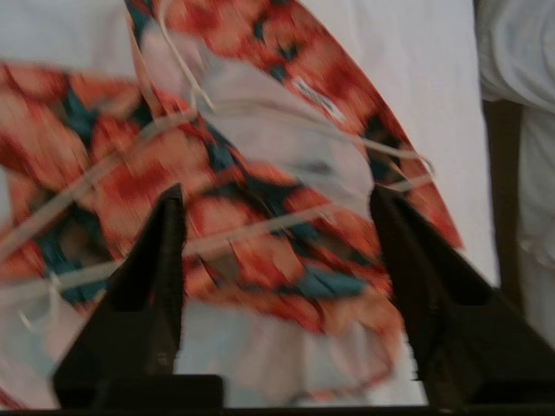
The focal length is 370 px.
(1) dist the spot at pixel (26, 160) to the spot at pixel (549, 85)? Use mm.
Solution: 977 mm
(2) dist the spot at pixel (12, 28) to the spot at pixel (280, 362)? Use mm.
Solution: 365 mm
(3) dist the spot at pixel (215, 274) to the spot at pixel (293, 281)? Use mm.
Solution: 64 mm
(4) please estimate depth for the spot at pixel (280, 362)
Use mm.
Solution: 316 mm
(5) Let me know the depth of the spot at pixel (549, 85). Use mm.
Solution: 825 mm
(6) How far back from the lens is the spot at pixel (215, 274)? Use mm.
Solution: 278 mm
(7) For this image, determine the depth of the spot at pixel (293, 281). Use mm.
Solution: 300 mm
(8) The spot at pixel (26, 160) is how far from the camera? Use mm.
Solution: 253 mm
